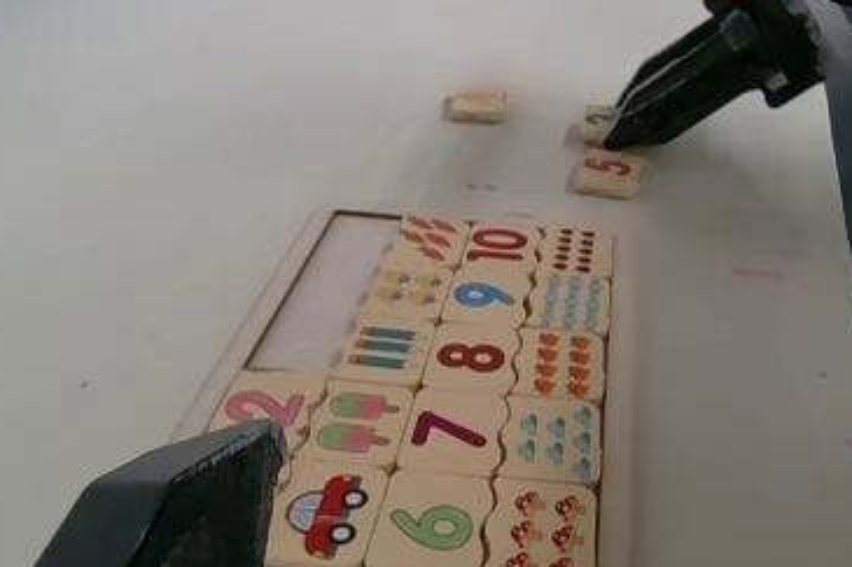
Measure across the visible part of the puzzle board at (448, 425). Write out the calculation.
Real span ~ 13.1 cm
Opposite edges: (183, 418), (631, 431)
Apparent span = sqrt((631 - 183)**2 + (431 - 418)**2) = 448 px
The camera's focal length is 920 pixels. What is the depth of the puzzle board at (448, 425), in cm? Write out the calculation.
Depth = focal length * real span / apparent span = 920 * 13.1 / 448 = 26.9 cm
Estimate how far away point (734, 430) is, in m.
0.280
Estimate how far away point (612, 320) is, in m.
0.320
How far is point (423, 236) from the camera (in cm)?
35.5
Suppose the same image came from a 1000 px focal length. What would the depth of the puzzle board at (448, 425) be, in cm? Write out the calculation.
Depth = focal length * real span / apparent span = 1000 * 13.1 / 448 = 29.2 cm
